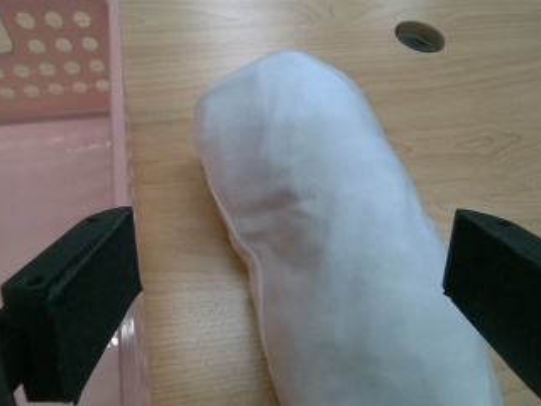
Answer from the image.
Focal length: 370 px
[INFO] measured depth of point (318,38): 0.340 metres
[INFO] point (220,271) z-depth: 0.214 metres
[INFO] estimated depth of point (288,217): 0.160 metres
